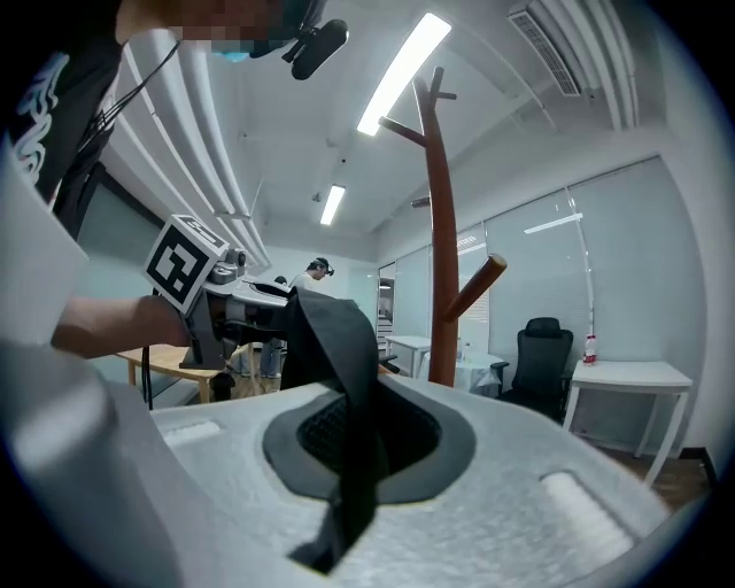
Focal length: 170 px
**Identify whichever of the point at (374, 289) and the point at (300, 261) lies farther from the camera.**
The point at (374, 289)

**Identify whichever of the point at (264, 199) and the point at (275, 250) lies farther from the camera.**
The point at (275, 250)

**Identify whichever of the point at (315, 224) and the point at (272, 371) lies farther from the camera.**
The point at (315, 224)

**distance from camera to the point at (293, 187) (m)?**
Approx. 2.88 metres

